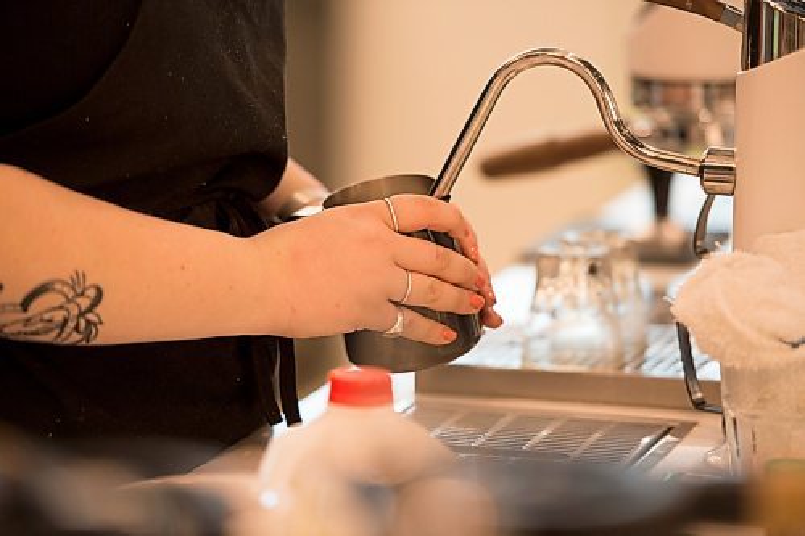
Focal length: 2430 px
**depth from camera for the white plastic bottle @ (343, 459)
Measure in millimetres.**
The estimated depth of the white plastic bottle @ (343, 459) from the camera is 1449 mm.

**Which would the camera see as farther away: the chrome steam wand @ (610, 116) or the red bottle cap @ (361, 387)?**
In this photo, of the chrome steam wand @ (610, 116) and the red bottle cap @ (361, 387), the more distant one is the chrome steam wand.

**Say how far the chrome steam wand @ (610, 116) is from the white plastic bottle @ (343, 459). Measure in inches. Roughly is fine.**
From the chrome steam wand @ (610, 116) to the white plastic bottle @ (343, 459) it is 20 in.

